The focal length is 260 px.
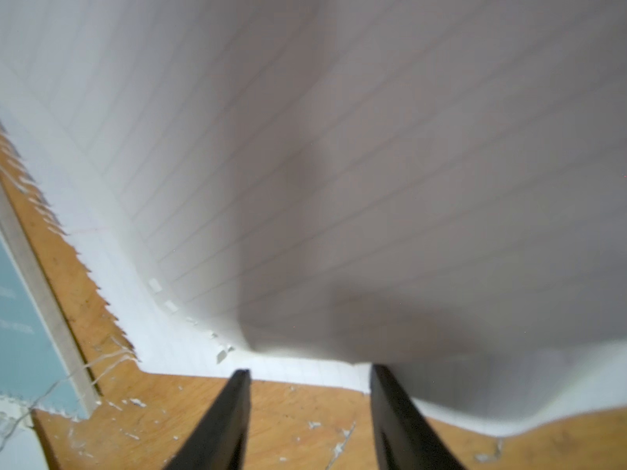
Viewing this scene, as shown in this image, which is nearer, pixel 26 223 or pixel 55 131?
pixel 55 131

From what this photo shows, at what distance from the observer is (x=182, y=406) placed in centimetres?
13.7

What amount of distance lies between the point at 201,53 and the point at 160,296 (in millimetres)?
83

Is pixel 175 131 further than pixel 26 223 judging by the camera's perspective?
No

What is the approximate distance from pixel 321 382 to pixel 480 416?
0.055 meters

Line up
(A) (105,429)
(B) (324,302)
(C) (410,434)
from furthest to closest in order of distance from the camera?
(A) (105,429), (B) (324,302), (C) (410,434)

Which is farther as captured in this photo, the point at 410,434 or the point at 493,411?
the point at 493,411

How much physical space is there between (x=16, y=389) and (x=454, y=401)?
0.268 m

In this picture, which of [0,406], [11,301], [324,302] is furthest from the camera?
[0,406]

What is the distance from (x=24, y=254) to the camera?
0.366 ft

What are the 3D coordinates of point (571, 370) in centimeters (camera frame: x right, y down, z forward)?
(7.3, 3.6, 7.8)

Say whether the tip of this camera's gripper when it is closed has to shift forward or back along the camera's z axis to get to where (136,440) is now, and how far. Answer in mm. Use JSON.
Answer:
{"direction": "forward", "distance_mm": 72}

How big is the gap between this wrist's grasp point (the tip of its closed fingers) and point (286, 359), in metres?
0.011

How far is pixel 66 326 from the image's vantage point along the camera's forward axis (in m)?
0.130

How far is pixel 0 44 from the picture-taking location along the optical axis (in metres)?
0.071

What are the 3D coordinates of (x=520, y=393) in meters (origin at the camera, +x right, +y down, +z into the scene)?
(0.064, 0.046, 0.085)

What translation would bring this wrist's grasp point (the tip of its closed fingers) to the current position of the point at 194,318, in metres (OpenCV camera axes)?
(-0.044, -0.019, 0.009)

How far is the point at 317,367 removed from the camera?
10.0 centimetres

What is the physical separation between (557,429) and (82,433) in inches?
10.64

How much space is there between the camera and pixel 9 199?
0.101m

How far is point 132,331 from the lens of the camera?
0.117 m

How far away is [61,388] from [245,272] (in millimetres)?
167

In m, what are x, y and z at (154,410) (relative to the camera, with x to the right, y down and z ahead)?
(-0.090, 0.093, 0.145)

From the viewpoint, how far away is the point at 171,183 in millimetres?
79

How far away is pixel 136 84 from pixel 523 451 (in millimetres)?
165

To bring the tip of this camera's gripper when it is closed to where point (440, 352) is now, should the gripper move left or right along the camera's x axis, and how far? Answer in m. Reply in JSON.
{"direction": "right", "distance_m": 0.043}

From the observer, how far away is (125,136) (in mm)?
75
